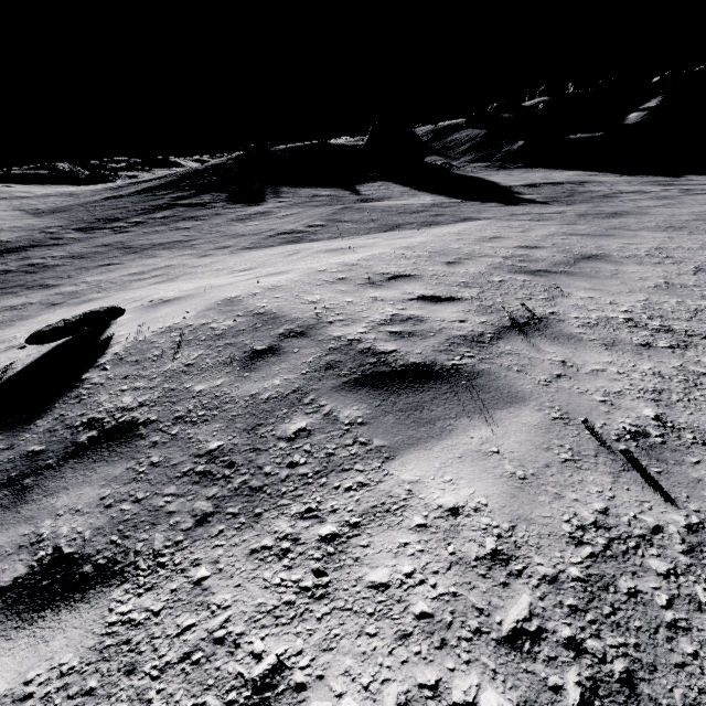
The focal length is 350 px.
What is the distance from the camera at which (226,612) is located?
58.9 inches

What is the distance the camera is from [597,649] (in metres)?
1.25

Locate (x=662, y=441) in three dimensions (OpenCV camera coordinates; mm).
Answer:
(1852, 532, 2113)

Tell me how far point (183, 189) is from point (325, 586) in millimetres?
28222

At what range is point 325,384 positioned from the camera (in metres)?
2.86

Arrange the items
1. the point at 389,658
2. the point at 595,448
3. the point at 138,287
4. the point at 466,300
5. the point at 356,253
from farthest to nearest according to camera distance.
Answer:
the point at 138,287
the point at 356,253
the point at 466,300
the point at 595,448
the point at 389,658

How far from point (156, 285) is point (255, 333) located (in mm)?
6131

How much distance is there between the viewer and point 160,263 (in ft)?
36.4

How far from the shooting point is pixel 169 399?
9.56ft

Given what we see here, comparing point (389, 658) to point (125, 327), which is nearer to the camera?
point (389, 658)

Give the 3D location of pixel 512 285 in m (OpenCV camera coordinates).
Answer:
(2.29, -0.97, 5.06)

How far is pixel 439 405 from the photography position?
8.31ft

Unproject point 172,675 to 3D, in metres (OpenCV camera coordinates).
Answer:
(-0.67, 1.20, 1.31)

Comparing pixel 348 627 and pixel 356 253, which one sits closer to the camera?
pixel 348 627

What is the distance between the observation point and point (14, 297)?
9930 millimetres

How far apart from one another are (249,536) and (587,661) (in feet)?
4.90

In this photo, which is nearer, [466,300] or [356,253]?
[466,300]

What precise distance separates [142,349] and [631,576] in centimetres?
408

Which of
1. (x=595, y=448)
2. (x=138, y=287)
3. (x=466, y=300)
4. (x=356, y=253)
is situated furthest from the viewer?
(x=138, y=287)

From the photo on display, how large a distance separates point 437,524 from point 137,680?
1.33 meters

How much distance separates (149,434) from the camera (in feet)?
8.57

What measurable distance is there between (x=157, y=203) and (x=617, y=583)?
83.6ft

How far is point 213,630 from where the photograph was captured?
144 centimetres
